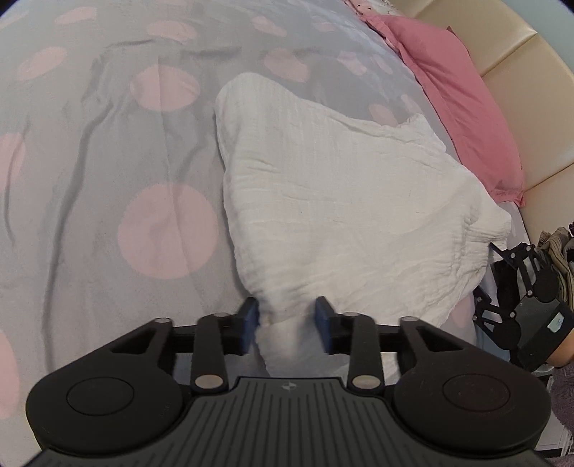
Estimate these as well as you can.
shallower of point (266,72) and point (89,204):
point (89,204)
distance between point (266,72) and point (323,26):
339mm
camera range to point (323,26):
463mm
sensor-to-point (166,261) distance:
160mm
